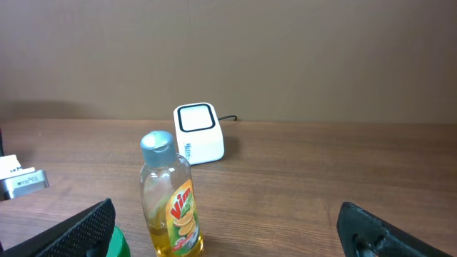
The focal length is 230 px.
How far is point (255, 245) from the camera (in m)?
0.291
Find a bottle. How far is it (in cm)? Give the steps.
Position in the image: (166, 183)
Opposite edges: (141, 199), (193, 190)
Size in pixels = √((193 − 141)² + (199 − 190)²) = 53 px
Physical size ≈ 5.3 cm
Depth = focal length × physical size ÷ size in pixels = 230 × 5.3 ÷ 53 = 23.0 cm
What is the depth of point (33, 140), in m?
0.621
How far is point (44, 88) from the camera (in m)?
0.726
